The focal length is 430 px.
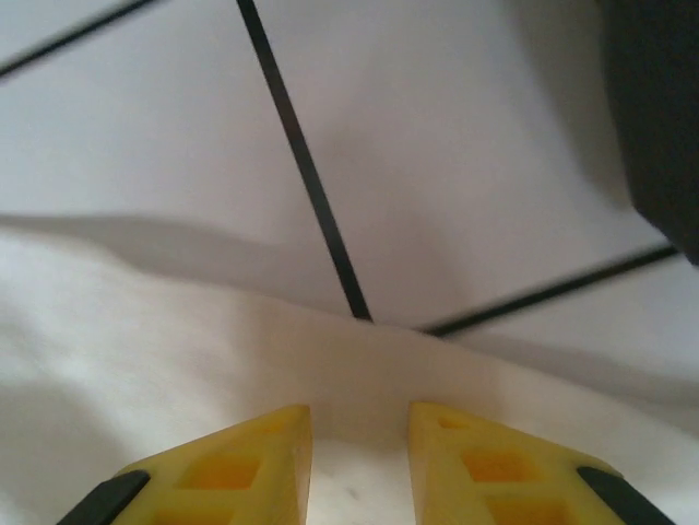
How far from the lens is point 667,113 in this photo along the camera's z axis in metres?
0.068

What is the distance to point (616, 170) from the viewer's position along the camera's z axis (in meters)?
0.091

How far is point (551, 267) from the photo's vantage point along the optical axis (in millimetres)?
94

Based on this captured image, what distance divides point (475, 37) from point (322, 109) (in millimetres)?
37

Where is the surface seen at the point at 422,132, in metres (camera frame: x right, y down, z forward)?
(0.016, -0.030, 0.097)

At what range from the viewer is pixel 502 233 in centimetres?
9.5

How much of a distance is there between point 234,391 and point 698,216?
0.100 metres

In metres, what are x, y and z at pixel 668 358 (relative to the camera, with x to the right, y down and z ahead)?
(0.068, 0.019, 0.091)

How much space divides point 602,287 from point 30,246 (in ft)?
0.458

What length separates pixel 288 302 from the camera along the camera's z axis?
10.2cm

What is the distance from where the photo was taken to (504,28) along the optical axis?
0.094 m

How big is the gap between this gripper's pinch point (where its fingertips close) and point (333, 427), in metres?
0.011

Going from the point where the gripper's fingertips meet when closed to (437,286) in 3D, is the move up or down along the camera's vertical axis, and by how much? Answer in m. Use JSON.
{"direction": "up", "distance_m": 0.030}

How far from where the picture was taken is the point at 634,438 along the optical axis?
3.64 inches

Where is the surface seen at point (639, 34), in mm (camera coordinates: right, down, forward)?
(48, -38, 70)

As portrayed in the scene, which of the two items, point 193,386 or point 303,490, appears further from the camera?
point 193,386

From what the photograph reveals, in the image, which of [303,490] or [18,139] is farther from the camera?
[18,139]

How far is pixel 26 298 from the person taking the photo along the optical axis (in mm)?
112

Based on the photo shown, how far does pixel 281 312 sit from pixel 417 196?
0.042 metres

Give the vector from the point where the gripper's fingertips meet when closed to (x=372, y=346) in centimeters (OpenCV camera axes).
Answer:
(0.3, -1.6, 0.7)

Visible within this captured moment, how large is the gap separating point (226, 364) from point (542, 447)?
0.071m

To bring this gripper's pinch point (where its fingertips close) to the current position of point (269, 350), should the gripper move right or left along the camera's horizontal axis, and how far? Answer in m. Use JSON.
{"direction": "left", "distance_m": 0.021}

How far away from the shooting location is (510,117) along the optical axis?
94 mm
